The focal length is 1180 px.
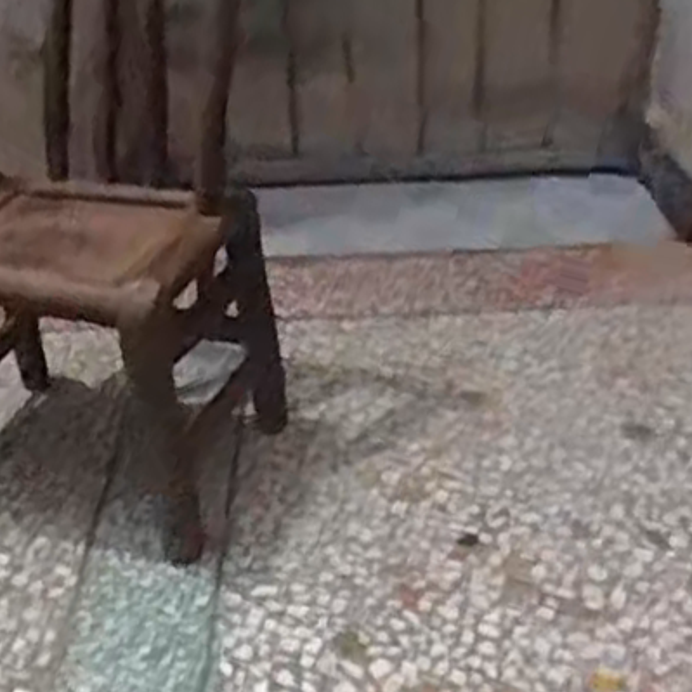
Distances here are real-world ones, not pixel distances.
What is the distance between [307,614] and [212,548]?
159 mm

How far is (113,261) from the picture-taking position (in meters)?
1.24

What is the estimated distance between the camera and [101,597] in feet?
3.84

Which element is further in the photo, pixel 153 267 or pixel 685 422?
pixel 685 422

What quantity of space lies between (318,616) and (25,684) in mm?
288

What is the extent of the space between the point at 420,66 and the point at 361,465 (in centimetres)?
69.7

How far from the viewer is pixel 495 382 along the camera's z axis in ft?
4.84

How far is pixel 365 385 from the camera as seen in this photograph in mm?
1448

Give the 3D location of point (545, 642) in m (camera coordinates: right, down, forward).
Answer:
(0.188, 0.280, 1.112)

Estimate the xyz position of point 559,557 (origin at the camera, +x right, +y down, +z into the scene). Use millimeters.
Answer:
(217, 216, 1205)

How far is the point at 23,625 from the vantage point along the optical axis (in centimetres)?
115.2

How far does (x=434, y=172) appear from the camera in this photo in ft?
6.67

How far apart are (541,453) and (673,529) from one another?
171 mm

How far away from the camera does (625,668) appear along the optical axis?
109.0 cm

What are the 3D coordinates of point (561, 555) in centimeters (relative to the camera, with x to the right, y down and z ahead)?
(21.9, 21.4, 120.8)

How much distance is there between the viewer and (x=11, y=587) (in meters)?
1.19

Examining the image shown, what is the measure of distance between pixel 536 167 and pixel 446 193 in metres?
0.15

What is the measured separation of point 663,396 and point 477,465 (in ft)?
0.88

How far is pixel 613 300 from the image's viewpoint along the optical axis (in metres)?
1.58

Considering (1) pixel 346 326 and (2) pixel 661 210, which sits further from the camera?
(2) pixel 661 210

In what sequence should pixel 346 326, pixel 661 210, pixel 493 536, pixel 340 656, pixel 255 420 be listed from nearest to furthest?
pixel 340 656
pixel 493 536
pixel 255 420
pixel 346 326
pixel 661 210

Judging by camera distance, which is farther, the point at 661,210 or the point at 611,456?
the point at 661,210

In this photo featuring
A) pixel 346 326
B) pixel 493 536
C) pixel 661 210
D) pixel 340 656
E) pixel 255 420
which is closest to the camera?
pixel 340 656
